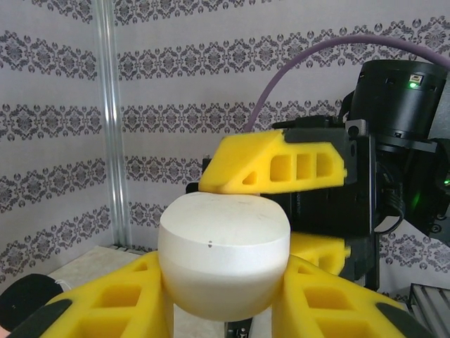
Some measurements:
Work out how far the charging case is from the camera's viewpoint.
Somewhere near 6.7 centimetres.
How much jaw opening does the charging case require?
Best guess: 3.5 centimetres.
